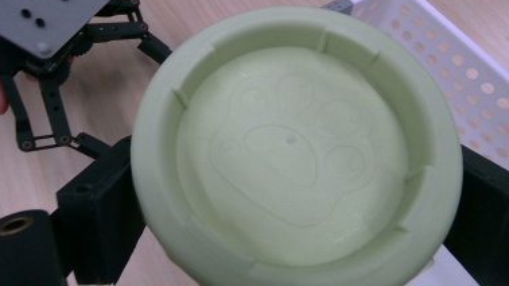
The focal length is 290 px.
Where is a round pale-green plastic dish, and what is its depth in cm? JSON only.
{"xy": [296, 158], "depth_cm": 7.1}
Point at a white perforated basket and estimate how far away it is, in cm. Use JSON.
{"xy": [494, 107], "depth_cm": 20.5}
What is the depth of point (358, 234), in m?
0.064
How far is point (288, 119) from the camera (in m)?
0.075
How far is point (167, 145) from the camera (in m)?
0.068
